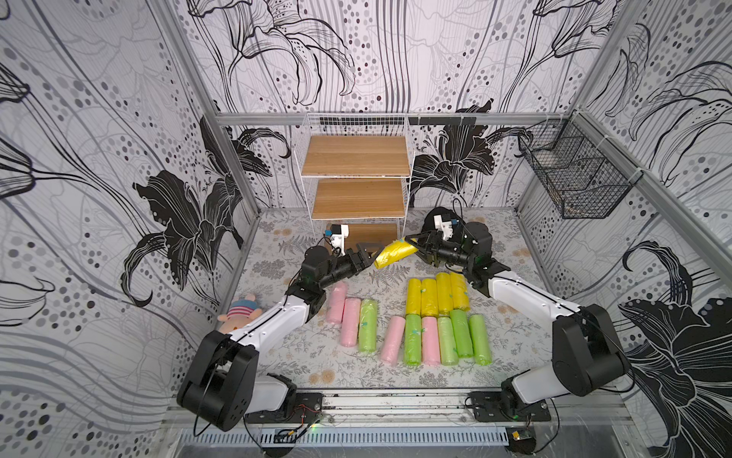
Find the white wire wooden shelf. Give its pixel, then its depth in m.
(354, 169), 0.758 m
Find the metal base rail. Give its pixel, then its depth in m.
(429, 418), 0.743 m
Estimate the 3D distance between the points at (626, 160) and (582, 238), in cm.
29.3
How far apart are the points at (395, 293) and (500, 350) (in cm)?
36.5
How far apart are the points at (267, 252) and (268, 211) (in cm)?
23.8
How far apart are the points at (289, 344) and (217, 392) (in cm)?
46.3
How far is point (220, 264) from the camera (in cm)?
100.5
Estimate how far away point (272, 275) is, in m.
1.031
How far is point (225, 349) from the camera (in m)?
0.466
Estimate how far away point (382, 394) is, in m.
0.782
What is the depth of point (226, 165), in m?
1.040
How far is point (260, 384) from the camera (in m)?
0.549
